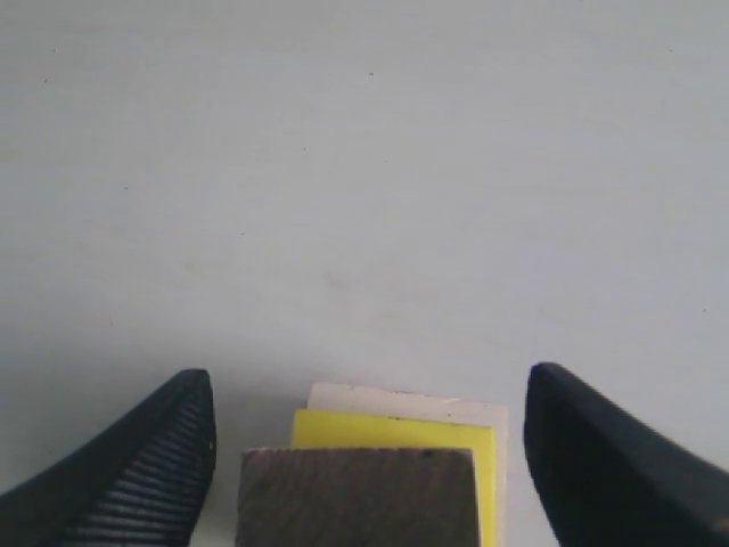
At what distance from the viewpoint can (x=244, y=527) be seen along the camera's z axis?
114mm

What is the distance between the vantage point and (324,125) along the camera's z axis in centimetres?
37.2

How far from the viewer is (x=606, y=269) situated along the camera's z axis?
313 mm

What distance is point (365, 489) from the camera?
0.114 metres

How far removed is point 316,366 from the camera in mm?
316

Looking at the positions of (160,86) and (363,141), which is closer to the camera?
(363,141)

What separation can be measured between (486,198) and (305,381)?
0.151 meters

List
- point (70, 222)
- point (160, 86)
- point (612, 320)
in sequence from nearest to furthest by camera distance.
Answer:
1. point (612, 320)
2. point (70, 222)
3. point (160, 86)

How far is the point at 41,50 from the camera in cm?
43.0

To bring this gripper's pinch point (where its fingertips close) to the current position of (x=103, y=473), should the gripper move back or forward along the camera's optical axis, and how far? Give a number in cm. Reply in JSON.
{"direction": "back", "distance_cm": 4.2}

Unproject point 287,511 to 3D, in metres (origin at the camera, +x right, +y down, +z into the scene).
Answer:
(-0.015, 0.052, 0.114)

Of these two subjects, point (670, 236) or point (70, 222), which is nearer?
point (670, 236)

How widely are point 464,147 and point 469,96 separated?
3.8cm

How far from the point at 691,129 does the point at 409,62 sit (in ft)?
0.586

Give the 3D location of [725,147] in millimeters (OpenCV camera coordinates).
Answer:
(211, -60, 330)

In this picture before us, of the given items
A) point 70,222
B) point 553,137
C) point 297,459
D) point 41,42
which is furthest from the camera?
point 41,42

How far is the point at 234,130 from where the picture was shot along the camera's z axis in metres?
0.381

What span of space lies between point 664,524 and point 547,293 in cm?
25.3

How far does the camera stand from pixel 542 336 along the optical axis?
305 mm

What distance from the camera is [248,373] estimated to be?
0.321 m

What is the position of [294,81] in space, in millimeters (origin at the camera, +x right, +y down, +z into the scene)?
(-47, -117, 388)

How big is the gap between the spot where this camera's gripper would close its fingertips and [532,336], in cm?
20.7

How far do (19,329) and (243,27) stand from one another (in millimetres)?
253

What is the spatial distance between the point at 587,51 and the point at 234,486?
337 mm

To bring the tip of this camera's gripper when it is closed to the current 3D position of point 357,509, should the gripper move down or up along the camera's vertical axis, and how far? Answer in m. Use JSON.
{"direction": "down", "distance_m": 0.018}

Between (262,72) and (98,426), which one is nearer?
(98,426)

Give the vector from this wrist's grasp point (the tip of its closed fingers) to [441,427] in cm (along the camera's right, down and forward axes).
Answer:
(2.2, 1.8, 4.5)
